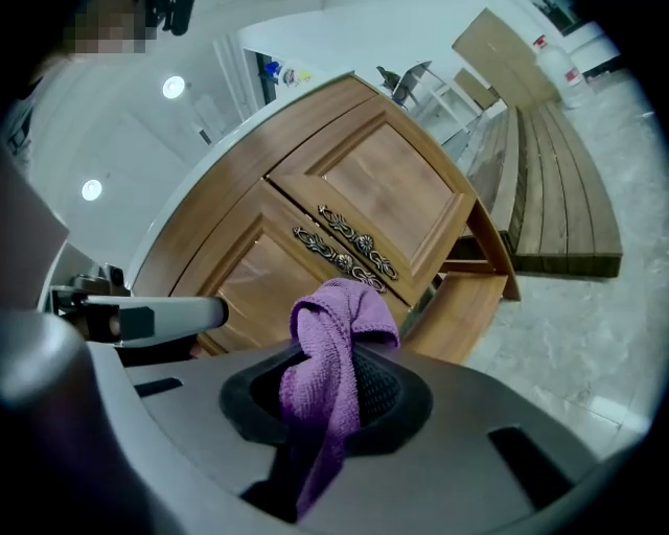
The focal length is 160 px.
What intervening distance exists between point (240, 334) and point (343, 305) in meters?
0.176

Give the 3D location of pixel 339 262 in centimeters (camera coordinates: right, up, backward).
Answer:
(0.8, -0.1, -17.9)

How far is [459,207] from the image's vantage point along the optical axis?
230 millimetres

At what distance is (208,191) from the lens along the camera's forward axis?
169 mm

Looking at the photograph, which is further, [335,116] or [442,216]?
[442,216]

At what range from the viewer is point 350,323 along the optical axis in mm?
92

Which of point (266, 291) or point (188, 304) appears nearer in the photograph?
point (188, 304)

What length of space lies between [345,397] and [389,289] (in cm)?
16.1

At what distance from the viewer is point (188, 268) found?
6.58 inches

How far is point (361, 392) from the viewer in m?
0.080

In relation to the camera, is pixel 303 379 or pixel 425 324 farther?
pixel 425 324

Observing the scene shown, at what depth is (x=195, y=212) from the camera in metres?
0.167

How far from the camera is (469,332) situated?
307 millimetres

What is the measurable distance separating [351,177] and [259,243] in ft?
0.508

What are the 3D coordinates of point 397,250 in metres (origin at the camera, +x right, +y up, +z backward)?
(0.095, 0.017, -0.218)

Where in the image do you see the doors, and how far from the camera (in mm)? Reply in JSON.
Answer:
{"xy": [386, 187], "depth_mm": 214}

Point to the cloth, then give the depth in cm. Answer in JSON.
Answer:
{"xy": [331, 361], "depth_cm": 7.8}

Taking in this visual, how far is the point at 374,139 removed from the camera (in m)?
0.211

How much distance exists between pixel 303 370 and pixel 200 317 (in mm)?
84
